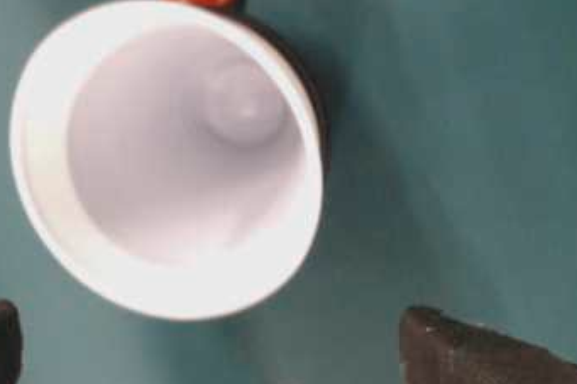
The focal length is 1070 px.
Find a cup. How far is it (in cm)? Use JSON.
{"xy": [170, 156], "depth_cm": 32.4}
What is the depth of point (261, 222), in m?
0.302
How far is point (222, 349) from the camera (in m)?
0.357
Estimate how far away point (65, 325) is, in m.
0.361
